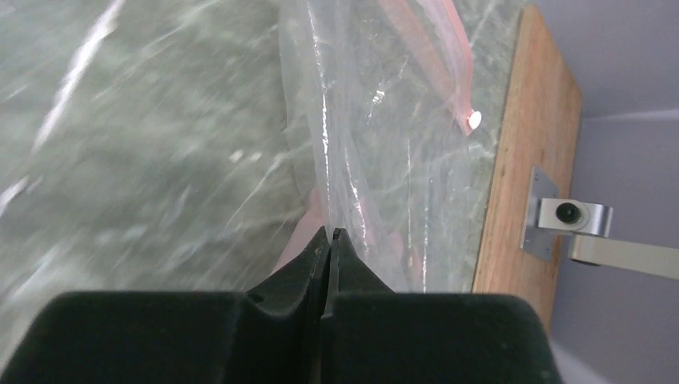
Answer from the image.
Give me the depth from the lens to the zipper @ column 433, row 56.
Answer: 28.1 centimetres
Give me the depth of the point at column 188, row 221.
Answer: 15.8 centimetres
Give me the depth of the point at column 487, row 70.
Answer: 34.7 centimetres
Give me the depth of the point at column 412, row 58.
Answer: 26.4 centimetres
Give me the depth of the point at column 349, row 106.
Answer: 22.1 centimetres
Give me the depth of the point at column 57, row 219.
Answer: 12.6 centimetres
